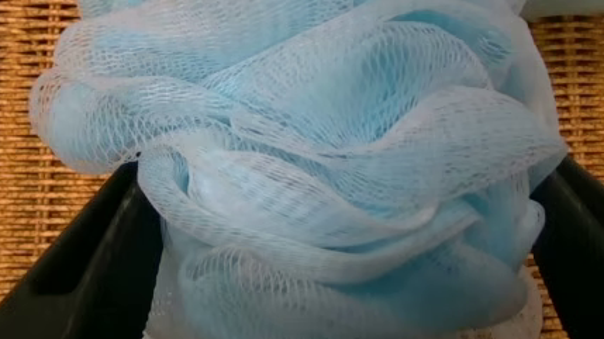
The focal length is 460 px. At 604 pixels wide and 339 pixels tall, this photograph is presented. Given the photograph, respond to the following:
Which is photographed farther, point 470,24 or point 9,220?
point 9,220

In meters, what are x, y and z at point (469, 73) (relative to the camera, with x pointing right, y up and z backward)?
(0.031, 0.018, -0.084)

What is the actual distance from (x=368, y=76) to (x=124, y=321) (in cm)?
6.4

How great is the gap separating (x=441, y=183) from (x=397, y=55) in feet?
0.081

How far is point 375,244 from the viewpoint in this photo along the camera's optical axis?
8.2 centimetres

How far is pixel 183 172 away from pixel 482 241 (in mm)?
58

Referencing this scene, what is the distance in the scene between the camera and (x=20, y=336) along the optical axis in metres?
0.066

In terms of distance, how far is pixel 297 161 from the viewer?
85mm

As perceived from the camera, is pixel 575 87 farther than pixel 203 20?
Yes

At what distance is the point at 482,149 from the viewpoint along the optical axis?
8.0cm

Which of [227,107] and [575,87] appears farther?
[575,87]

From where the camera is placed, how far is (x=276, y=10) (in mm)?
86

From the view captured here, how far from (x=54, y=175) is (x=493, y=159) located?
172 millimetres

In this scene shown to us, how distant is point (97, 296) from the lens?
7.4 centimetres

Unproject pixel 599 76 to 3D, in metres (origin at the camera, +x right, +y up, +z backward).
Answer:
(0.131, 0.041, -0.200)

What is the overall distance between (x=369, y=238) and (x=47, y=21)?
17.8 cm

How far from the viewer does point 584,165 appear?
19.5 centimetres

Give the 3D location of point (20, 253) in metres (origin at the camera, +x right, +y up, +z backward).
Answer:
(-0.113, -0.034, -0.182)

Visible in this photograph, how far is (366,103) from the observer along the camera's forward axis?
0.280 feet

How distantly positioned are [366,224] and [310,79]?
0.028 m

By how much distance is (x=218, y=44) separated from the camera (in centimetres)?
8.8
